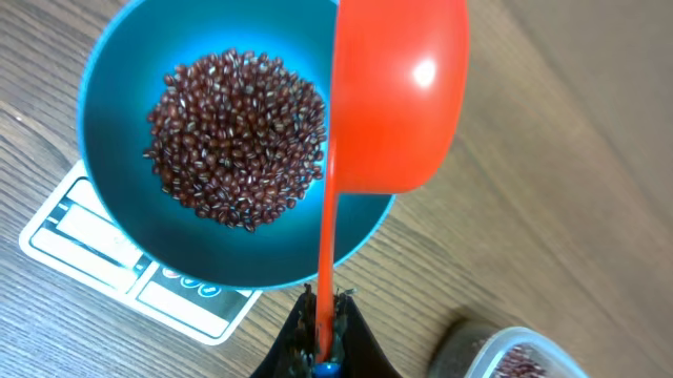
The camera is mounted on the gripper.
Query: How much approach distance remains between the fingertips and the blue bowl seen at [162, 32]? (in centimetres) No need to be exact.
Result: About 12 centimetres along the axis.
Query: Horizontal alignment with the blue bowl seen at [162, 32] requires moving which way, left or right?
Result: Going by the photo, left.
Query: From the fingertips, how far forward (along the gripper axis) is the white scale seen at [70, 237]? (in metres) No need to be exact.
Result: The white scale seen at [70, 237]: 0.11 metres.
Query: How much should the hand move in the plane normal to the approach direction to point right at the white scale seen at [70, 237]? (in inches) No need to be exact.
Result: To center the white scale seen at [70, 237] on the tool axis, the gripper moves 7 inches to the left and 2 inches down.
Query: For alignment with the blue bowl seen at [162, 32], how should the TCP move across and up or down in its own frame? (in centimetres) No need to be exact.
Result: The in-plane displacement from the gripper axis to the blue bowl seen at [162, 32] amounts to 9 centimetres to the left and 7 centimetres up.
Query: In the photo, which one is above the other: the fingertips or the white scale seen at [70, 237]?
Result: In the photo, the white scale seen at [70, 237] is above the fingertips.
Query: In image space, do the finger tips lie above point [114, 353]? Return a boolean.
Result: True.
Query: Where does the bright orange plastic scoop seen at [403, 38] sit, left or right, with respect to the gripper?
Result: It's right for the bright orange plastic scoop seen at [403, 38].
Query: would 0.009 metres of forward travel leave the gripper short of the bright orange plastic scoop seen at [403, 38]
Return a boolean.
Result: True
